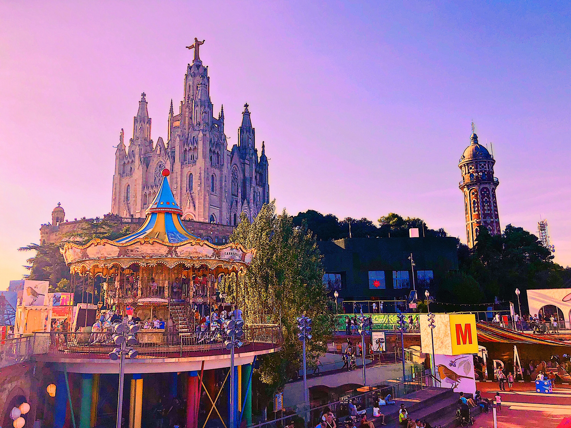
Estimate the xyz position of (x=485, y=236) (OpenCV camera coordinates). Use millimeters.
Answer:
(31117, 3545, 67812)

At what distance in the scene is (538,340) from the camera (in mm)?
27891

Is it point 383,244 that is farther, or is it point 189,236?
point 383,244

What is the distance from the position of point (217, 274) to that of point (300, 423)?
9.13m

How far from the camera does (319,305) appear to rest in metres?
25.5

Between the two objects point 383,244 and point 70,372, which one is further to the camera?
point 383,244

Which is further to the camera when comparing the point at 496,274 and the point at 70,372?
the point at 496,274

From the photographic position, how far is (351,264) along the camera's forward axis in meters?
56.2

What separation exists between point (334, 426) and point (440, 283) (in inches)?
1644

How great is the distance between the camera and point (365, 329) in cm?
2527

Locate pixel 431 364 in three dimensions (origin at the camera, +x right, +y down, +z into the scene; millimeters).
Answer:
(8171, 8425, 24406)

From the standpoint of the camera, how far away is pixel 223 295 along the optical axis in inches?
1156

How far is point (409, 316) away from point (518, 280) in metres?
31.0

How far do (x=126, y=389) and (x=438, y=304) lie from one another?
39009 millimetres

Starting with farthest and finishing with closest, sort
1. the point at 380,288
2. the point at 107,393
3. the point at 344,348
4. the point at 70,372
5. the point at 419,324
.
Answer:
the point at 380,288 > the point at 344,348 > the point at 419,324 > the point at 107,393 > the point at 70,372

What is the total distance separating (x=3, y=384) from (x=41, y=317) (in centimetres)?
1279

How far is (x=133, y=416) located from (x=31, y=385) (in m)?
4.05

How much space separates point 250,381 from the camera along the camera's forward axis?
18.9 m

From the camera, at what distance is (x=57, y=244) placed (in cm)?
5544

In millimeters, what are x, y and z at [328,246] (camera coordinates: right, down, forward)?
(5757, 4332, 57750)

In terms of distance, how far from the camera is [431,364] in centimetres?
2459

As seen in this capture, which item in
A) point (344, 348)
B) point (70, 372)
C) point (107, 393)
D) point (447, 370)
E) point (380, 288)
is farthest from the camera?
point (380, 288)

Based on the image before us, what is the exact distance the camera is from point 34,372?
53.4 feet
